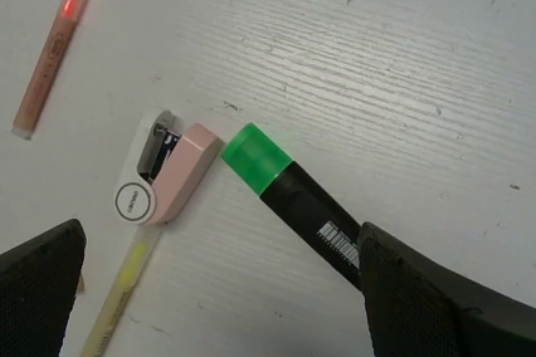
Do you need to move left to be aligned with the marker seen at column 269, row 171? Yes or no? no
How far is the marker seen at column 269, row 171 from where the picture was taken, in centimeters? about 25.9 cm
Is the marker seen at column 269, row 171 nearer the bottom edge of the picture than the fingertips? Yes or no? no
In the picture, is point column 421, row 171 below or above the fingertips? above
